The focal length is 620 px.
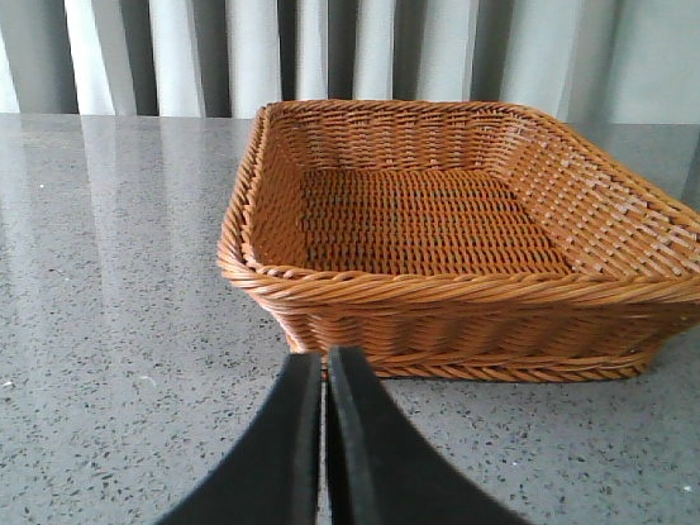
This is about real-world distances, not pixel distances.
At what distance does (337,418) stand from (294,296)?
156 mm

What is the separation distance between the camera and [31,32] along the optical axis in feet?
2.28

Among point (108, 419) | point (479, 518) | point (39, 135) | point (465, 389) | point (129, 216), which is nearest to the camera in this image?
point (479, 518)

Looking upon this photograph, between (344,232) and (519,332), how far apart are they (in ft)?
0.60

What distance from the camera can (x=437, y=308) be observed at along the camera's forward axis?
0.838ft

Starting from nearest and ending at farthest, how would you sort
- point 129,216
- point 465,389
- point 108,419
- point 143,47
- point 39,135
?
point 108,419 → point 465,389 → point 129,216 → point 39,135 → point 143,47

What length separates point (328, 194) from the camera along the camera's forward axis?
49.5cm

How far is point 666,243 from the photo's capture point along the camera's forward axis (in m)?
0.33

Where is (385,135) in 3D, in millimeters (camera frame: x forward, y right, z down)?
(539, 31, -111)

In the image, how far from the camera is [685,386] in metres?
0.31

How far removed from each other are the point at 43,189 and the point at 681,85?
71.8cm

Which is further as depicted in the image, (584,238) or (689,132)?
(689,132)

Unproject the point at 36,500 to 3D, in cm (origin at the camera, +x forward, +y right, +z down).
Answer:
(23.5, -11.7, 8.8)

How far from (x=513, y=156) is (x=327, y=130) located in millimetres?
160

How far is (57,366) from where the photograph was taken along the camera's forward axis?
1.001 feet

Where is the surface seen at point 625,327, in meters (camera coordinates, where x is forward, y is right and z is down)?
(0.277, 0.120, 0.028)

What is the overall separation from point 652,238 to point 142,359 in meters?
0.28

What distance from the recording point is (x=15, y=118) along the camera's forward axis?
2.288 ft

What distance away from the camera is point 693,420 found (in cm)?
28.8

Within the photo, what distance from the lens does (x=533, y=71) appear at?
745 millimetres

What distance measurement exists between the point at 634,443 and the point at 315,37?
580 millimetres

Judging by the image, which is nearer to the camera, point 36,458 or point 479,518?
point 479,518

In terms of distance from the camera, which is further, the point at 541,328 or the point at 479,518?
the point at 541,328
